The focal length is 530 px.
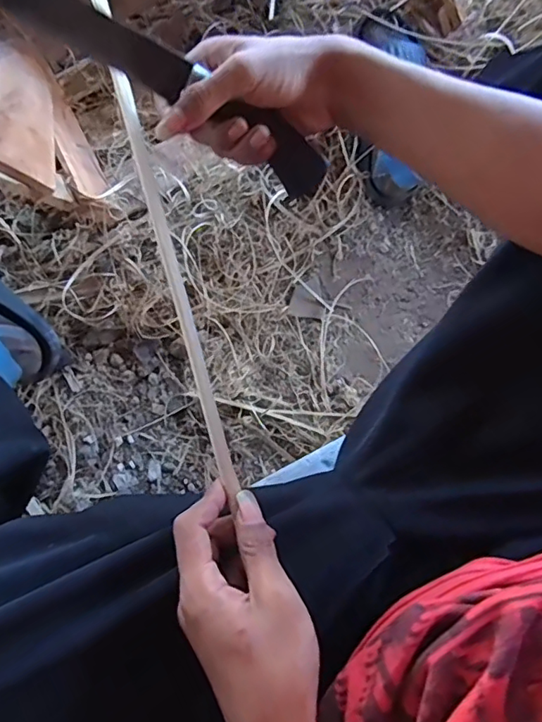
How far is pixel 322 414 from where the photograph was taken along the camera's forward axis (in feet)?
2.29

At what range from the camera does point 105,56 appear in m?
0.33

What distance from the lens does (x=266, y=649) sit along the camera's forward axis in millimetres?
266

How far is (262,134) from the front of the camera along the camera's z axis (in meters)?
0.35

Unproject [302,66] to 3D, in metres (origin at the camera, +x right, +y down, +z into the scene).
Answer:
(0.019, -0.187, 0.337)

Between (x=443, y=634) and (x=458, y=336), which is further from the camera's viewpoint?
(x=458, y=336)

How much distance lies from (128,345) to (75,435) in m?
0.14

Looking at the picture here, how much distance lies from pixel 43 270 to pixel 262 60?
0.51 m

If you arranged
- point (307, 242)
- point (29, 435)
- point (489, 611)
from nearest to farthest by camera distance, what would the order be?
1. point (489, 611)
2. point (29, 435)
3. point (307, 242)

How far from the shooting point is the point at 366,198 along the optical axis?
2.635ft

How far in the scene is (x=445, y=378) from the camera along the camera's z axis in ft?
1.30

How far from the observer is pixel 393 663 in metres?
0.31

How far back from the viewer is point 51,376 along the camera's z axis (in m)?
0.69

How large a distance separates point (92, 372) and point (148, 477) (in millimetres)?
158

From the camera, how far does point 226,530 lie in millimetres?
332

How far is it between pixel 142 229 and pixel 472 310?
480 mm

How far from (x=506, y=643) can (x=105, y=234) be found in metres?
0.64

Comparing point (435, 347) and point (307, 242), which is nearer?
point (435, 347)

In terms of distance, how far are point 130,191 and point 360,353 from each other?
389 mm

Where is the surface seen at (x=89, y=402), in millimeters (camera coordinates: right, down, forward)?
(-238, 55, 684)

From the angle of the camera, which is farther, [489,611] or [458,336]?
[458,336]

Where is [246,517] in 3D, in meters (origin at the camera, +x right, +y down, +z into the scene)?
(-0.015, 0.093, 0.321)

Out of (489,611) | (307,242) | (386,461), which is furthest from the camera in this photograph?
(307,242)
